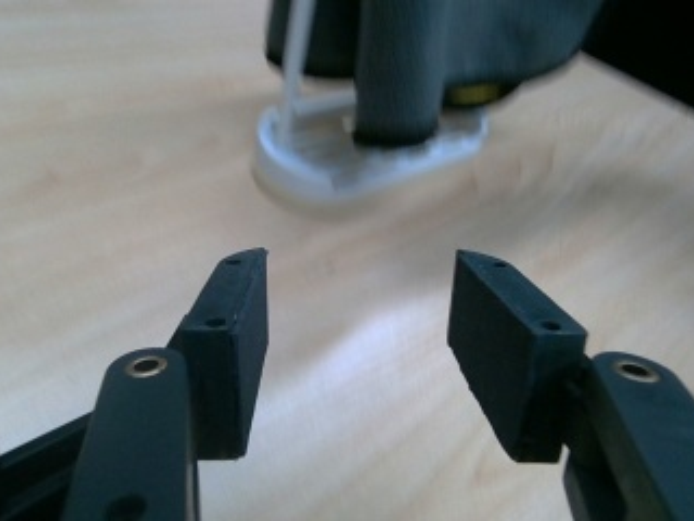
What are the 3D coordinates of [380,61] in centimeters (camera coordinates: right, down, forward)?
(1.2, -7.6, 18.0)

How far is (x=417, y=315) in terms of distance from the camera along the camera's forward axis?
0.22 m

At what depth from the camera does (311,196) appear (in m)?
0.24

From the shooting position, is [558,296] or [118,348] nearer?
[118,348]

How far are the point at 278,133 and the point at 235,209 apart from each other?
0.04m

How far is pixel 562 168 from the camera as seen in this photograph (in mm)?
353

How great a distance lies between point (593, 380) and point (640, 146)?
0.42 metres

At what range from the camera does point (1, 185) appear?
215 millimetres

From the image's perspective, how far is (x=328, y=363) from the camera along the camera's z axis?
0.19 metres

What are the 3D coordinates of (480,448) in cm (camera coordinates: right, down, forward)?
(5.1, 7.2, 18.5)

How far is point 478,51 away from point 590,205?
0.457ft

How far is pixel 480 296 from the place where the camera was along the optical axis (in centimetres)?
9.1

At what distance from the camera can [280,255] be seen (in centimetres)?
22.8

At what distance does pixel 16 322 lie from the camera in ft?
0.56

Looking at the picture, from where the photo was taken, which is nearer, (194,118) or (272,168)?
(272,168)

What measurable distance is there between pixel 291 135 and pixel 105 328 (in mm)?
125

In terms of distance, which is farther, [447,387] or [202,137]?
[202,137]
